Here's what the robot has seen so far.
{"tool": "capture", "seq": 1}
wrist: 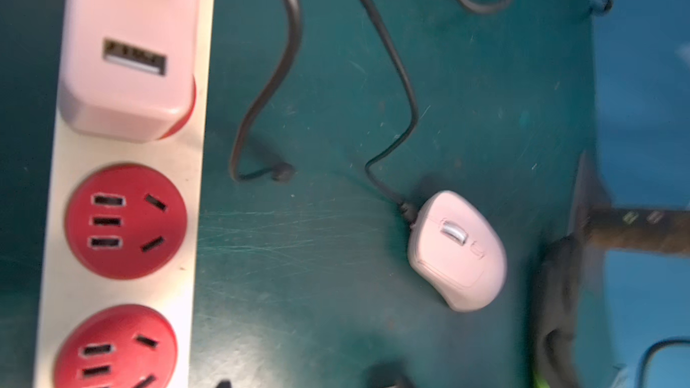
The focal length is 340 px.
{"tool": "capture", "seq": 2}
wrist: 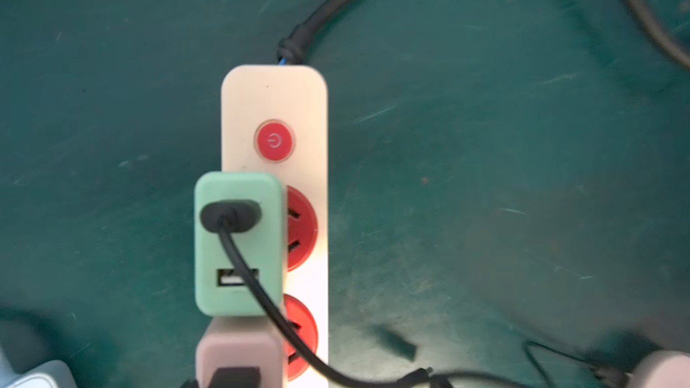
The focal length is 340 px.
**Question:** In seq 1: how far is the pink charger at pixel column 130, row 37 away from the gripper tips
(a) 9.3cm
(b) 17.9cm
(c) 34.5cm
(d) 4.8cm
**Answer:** (a)

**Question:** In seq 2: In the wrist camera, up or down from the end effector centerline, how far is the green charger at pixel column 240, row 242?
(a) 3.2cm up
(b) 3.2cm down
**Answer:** (a)

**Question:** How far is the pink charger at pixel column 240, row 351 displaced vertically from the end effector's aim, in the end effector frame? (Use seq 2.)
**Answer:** 0.6cm up

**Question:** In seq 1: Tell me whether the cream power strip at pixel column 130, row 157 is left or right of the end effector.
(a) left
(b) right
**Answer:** (a)

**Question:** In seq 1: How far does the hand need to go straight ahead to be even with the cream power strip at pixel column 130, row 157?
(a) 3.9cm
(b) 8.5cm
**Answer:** (a)

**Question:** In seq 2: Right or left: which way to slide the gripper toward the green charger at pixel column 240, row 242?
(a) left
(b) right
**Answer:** (a)

